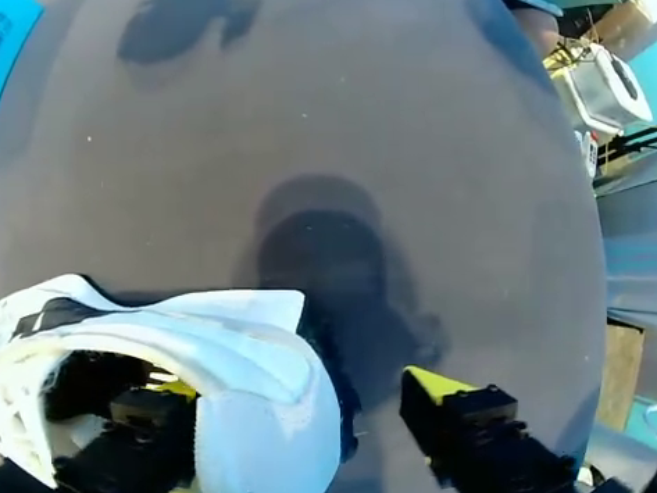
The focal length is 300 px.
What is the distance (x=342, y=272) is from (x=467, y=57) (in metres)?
0.197

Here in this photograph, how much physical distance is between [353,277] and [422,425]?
9.2cm

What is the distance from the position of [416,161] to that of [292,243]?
0.292ft

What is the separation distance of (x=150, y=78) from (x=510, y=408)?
10.79 inches

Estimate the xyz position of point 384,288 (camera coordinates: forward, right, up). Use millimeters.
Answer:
(160, 31, -23)

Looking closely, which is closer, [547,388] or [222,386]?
[222,386]

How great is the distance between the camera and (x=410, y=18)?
0.181 m

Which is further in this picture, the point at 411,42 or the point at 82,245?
the point at 411,42

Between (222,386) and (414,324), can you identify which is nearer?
(222,386)

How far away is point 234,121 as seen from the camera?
0.542 feet

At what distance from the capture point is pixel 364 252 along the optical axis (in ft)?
0.530

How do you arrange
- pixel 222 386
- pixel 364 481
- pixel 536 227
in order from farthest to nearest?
pixel 536 227 > pixel 364 481 > pixel 222 386

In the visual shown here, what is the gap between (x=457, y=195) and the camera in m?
0.168

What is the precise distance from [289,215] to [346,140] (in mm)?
57

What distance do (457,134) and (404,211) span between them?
2.73 inches

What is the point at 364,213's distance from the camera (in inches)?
6.44

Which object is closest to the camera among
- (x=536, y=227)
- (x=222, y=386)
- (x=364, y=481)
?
(x=222, y=386)

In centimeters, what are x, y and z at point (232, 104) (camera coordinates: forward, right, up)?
(16.6, -6.0, 9.2)

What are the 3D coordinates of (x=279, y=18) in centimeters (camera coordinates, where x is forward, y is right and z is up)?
(17.5, -3.5, 17.7)

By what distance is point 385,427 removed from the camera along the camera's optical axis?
0.501 feet

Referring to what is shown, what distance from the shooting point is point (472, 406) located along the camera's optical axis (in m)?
0.065

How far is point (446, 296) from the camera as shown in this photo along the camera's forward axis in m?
0.162

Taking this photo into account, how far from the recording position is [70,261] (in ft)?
0.494
